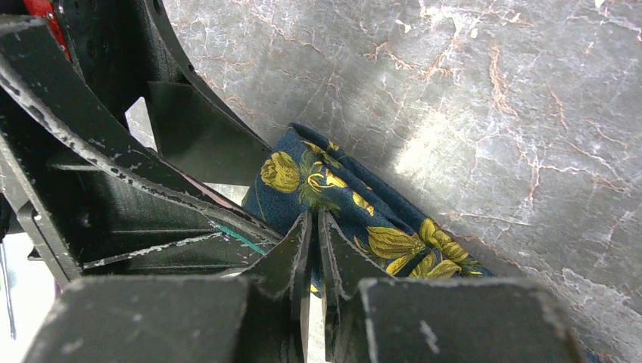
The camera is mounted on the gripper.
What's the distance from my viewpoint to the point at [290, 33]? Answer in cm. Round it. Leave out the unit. 20
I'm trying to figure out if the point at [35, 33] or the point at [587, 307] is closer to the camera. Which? point at [35, 33]
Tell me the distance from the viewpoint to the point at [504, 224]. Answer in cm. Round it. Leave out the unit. 14
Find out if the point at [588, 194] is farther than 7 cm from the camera yes
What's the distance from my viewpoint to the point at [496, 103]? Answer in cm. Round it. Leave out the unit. 14
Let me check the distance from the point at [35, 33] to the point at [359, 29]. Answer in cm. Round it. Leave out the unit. 14
